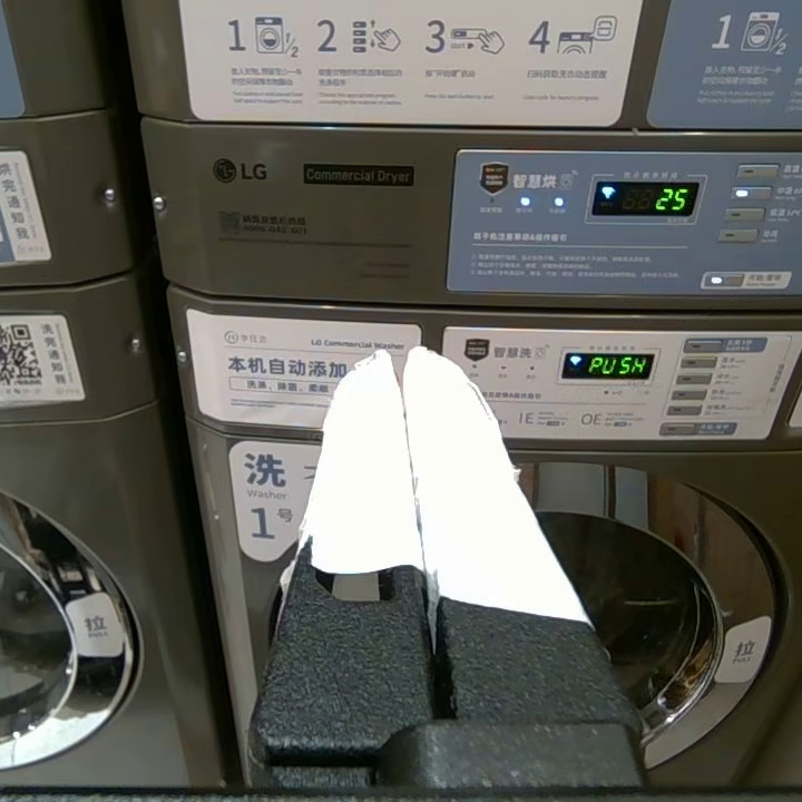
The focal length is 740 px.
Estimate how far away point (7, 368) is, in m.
0.635
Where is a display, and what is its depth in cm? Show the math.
Pixel: (627, 198)
Endpoints: (594, 199), (696, 199)
Size in the image = 696 - 594 = 102 px
True size ≈ 7.0 cm
Depth = focal length · true size / size in the image = 740 · 7.0 / 102 = 50.8 cm
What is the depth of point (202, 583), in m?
0.855
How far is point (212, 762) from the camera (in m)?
1.038
